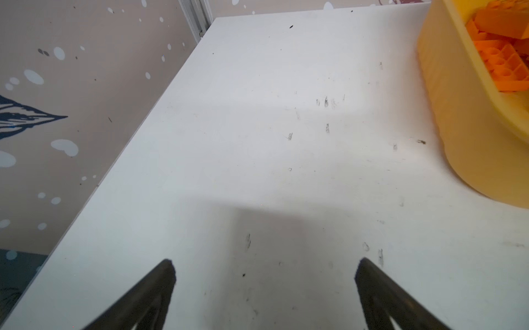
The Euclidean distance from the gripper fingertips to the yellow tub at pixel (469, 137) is 16.4 cm.
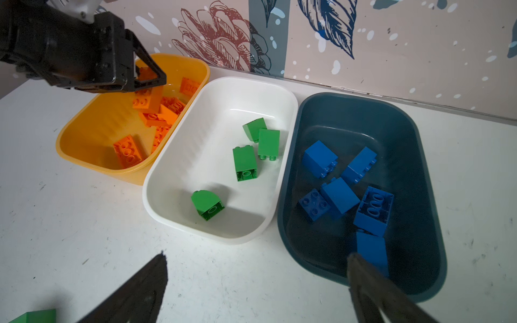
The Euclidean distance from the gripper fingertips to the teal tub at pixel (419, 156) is 25.0 cm.
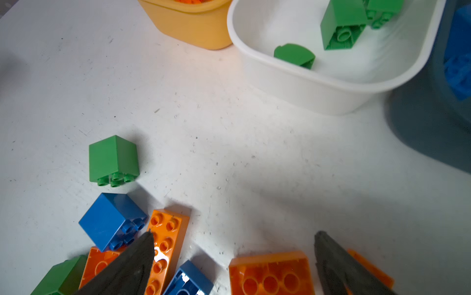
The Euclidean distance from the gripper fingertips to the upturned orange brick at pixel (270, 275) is 6.7 cm.
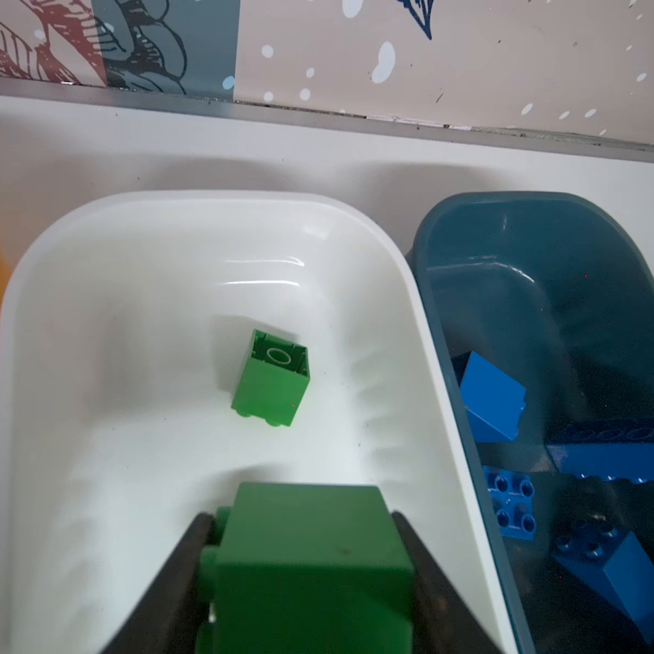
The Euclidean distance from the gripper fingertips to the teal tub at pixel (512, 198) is 20.4 cm.
